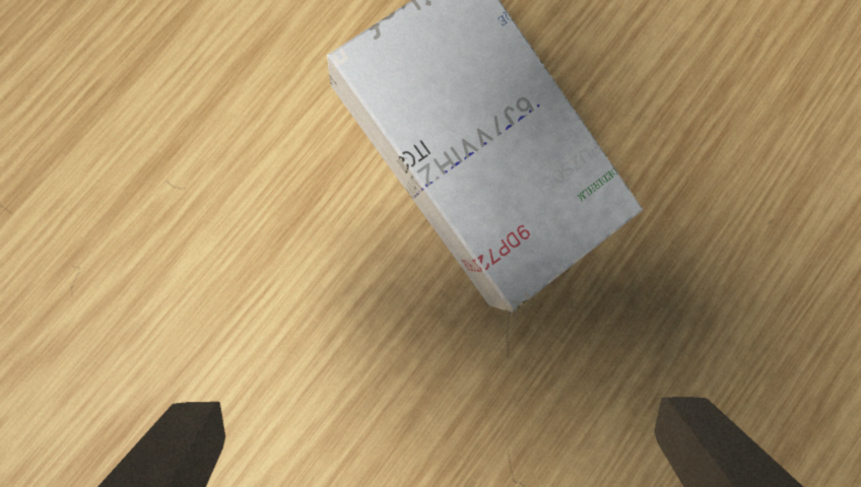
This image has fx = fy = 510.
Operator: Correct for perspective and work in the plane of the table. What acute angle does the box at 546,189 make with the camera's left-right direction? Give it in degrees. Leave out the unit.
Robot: 54
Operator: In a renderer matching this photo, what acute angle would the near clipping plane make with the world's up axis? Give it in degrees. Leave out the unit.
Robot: 81
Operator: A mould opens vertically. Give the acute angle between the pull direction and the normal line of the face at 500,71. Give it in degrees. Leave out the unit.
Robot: 0
